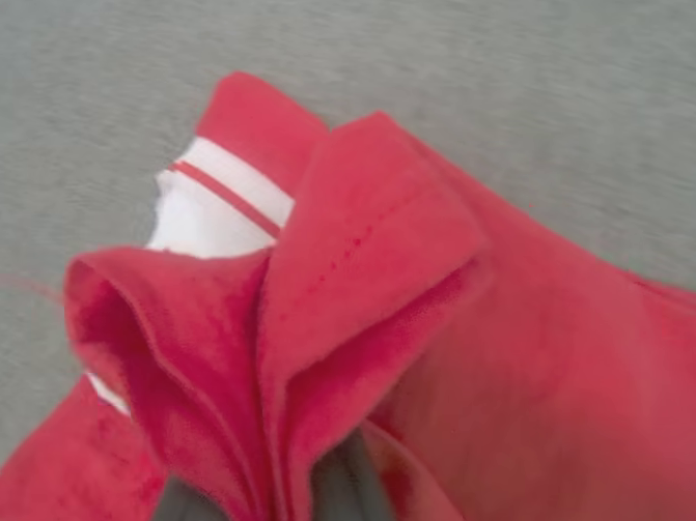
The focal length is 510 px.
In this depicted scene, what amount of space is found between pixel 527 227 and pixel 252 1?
13.4 cm

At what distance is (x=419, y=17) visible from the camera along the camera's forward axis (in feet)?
0.63

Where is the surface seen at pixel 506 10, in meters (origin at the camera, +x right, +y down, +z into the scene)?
(0.056, -0.089, 0.190)

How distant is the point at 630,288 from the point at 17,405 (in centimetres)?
20.4

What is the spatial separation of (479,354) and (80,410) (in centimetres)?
12.7

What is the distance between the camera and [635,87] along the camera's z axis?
0.593 ft

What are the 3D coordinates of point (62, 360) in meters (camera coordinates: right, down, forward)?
(-0.101, 0.036, 0.169)

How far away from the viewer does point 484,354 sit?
15.4 cm

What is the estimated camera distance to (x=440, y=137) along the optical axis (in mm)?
178

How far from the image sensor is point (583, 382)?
15.2cm

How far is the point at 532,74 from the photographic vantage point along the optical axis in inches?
7.20

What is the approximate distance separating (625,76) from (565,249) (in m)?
0.07

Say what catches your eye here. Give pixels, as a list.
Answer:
- garment (345, 249)

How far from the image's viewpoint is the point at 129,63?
0.630 feet

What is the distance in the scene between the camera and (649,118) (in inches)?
7.00
